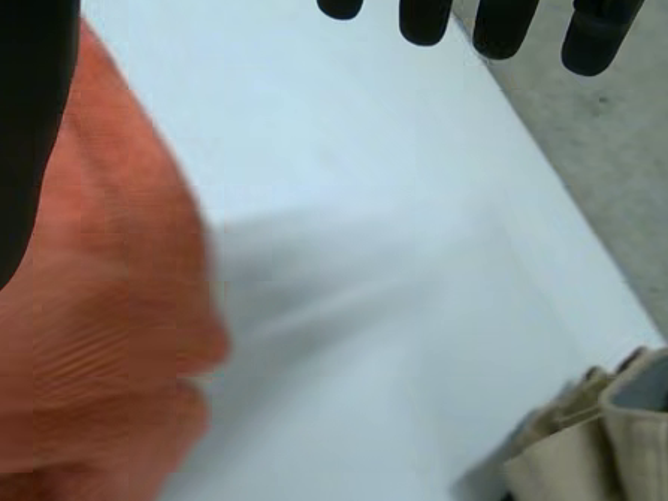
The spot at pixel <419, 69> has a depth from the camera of 54 cm.
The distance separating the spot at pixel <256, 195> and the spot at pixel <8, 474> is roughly 18 cm.
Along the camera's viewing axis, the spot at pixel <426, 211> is 42 cm out.
